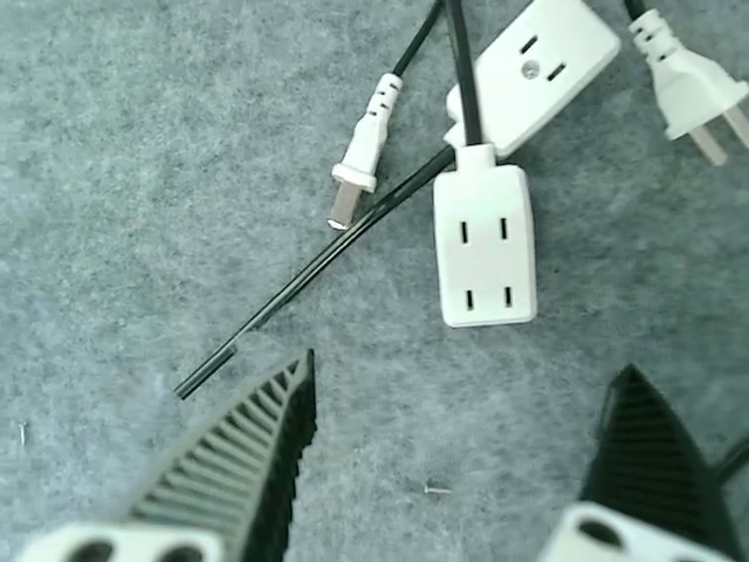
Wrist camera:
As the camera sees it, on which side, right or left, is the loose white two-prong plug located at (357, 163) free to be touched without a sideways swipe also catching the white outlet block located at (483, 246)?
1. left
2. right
1

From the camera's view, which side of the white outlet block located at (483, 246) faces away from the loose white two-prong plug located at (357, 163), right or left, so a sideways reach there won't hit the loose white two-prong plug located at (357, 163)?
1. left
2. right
2

